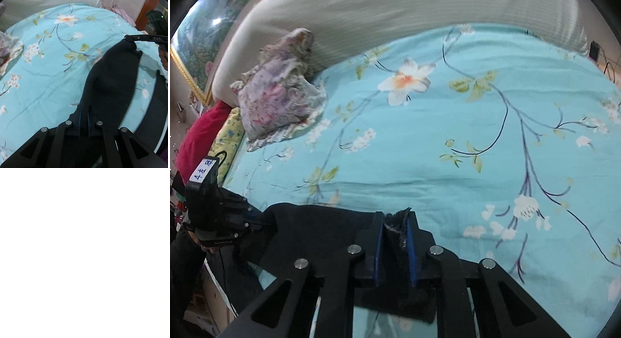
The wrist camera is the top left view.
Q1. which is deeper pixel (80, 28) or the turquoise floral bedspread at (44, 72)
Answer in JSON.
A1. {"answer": "pixel (80, 28)"}

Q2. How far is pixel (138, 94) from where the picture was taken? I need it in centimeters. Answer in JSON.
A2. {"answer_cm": 15.8}

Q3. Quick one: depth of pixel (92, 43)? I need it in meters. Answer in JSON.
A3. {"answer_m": 0.200}

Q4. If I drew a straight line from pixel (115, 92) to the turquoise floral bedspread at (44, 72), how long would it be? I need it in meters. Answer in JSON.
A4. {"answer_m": 0.150}

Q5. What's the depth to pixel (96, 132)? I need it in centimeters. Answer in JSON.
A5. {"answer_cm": 6.5}

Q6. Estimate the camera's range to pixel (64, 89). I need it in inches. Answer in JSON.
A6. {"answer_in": 5.9}

